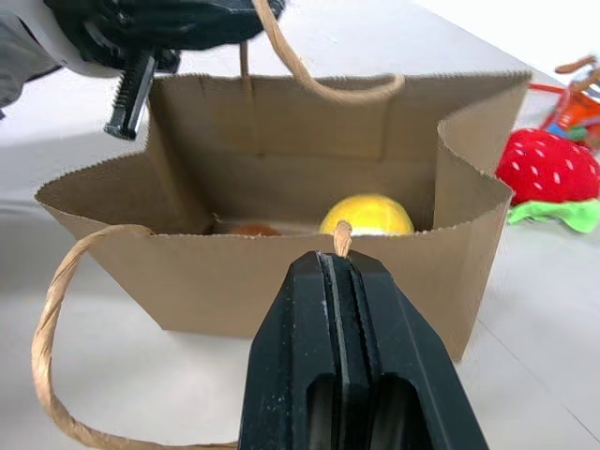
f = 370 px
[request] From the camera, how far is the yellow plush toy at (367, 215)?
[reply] 22.8 cm.
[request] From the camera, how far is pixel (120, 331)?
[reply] 24.3 cm.
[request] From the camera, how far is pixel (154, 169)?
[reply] 22.8 cm.
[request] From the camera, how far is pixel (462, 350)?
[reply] 19.6 cm.
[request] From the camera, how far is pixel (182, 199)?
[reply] 26.1 cm.
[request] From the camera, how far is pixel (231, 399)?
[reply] 22.0 cm.
